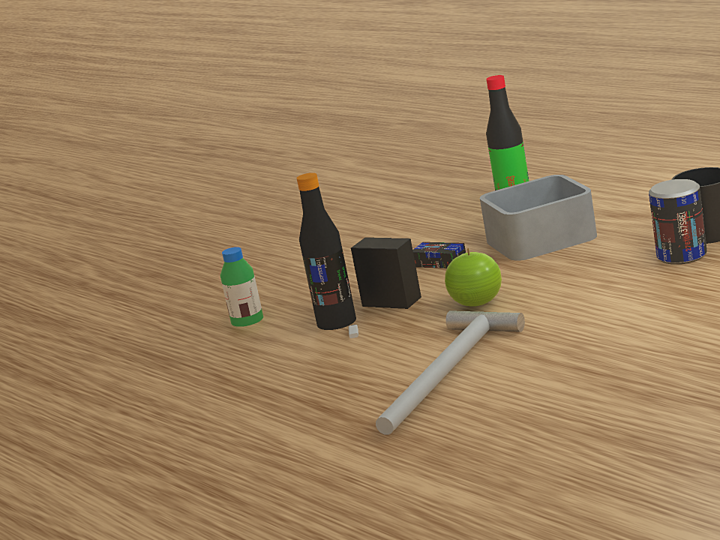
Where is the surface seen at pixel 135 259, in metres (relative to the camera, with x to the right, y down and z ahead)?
(-0.404, -0.020, 2.746)

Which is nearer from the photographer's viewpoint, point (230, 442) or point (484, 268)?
point (230, 442)

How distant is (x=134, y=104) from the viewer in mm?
3945

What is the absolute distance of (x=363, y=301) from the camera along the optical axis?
2.32 metres

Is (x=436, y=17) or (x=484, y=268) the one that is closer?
(x=484, y=268)

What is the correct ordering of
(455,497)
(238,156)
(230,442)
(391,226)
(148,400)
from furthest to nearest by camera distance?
(238,156)
(391,226)
(148,400)
(230,442)
(455,497)

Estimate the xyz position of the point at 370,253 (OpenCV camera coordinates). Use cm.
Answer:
(1.5, -2.5, 227.5)

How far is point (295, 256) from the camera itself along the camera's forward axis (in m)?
2.60

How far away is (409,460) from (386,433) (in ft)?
0.26

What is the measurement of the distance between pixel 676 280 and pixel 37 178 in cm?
171.3

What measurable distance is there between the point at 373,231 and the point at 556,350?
2.200 ft

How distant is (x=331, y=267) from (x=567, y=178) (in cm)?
47.5

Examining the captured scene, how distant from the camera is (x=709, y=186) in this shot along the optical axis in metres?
2.27

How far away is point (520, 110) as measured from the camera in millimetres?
3202

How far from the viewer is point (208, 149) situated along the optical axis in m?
3.38

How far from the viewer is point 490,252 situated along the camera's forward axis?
8.011 ft

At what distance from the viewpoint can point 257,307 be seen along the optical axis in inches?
92.12
